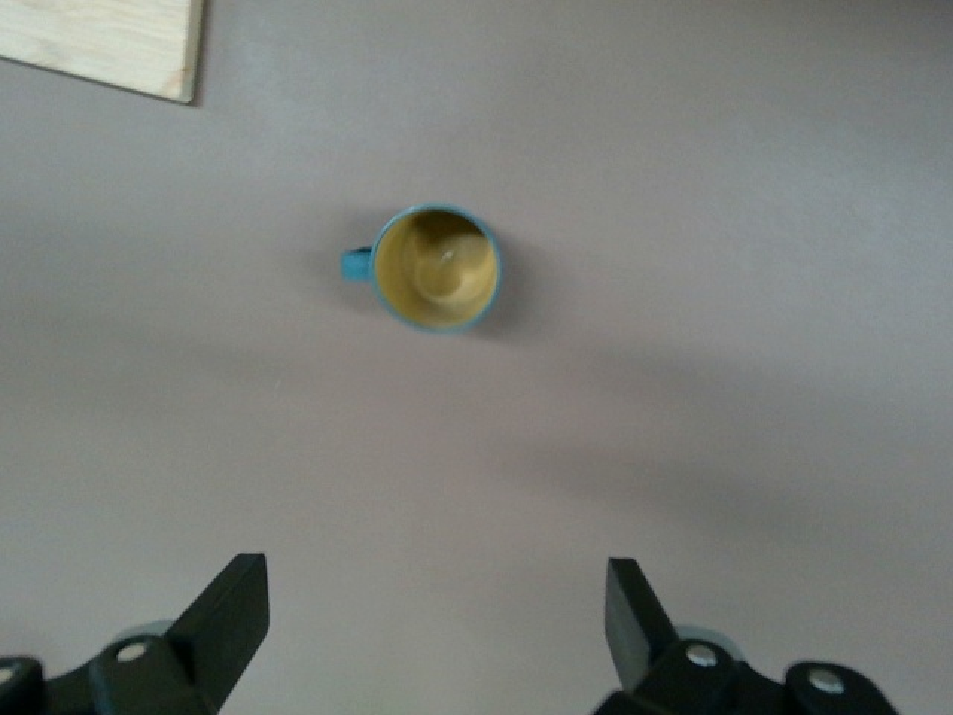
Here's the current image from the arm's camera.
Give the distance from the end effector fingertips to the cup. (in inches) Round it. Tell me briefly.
My estimate: 13 inches.
